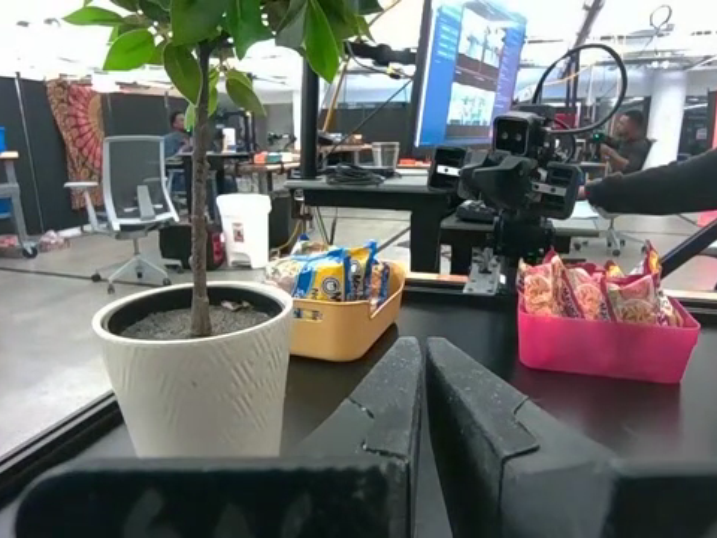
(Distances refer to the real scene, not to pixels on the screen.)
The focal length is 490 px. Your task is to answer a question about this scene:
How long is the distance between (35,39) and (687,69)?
633.9 cm

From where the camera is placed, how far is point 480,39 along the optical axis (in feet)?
3.741

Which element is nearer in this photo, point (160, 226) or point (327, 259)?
point (327, 259)

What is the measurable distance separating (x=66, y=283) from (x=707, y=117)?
18.763 feet

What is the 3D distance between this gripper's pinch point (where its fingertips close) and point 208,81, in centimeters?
23.8

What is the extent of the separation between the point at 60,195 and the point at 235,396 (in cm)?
587.1

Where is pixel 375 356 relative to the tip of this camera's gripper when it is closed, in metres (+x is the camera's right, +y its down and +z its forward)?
(0.006, 0.085, 0.473)

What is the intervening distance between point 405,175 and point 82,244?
4897 millimetres

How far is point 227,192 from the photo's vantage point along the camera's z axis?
4868 mm

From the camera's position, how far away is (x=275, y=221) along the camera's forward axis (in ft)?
14.636

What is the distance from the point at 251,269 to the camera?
418.6 centimetres

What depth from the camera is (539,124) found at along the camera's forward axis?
560 mm

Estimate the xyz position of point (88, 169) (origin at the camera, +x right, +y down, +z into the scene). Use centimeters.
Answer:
(-289.6, -106.7, 531.2)

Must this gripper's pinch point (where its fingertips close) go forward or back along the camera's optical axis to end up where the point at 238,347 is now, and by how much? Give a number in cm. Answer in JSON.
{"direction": "forward", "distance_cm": 18.9}

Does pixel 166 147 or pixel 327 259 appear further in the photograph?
pixel 166 147

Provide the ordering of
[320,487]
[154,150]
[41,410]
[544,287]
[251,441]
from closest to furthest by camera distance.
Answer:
[320,487], [251,441], [544,287], [41,410], [154,150]

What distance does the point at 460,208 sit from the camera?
3.784ft

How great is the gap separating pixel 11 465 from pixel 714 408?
61.4cm

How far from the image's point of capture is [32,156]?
4992 mm

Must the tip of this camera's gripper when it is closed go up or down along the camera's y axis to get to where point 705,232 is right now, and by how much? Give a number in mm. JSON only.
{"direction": "up", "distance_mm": 70}

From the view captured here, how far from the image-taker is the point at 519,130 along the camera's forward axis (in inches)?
22.36

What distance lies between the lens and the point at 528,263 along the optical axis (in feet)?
2.397

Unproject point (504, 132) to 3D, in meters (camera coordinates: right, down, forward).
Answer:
(0.177, -0.166, 0.580)

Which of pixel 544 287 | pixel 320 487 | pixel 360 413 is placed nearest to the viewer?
pixel 320 487

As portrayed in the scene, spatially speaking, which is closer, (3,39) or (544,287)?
(544,287)

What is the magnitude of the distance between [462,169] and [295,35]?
339 mm

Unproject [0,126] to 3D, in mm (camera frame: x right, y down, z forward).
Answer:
(-3410, -1360, 4736)
